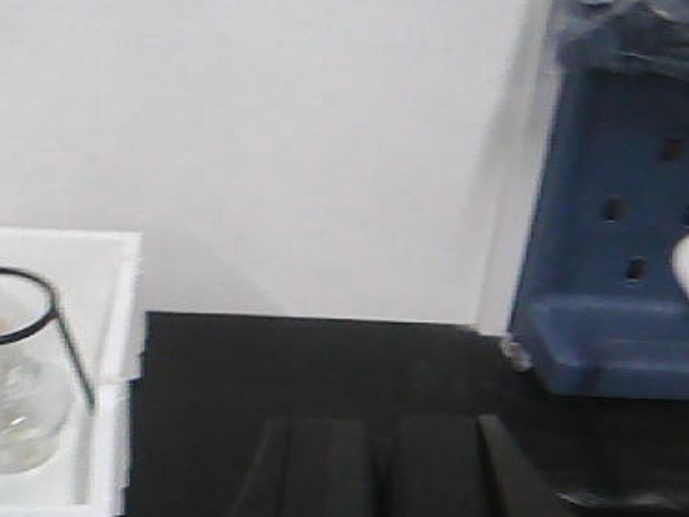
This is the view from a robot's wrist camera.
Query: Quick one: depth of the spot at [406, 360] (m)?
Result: Around 0.771 m.
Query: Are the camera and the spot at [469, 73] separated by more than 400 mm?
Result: yes
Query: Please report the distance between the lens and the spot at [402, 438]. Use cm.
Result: Depth: 11.0 cm.
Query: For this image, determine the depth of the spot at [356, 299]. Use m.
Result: It's 0.797 m away.
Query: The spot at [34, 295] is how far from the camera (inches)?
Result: I'd say 24.0 in.
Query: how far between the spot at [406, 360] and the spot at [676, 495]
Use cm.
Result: The distance is about 23.5 cm.
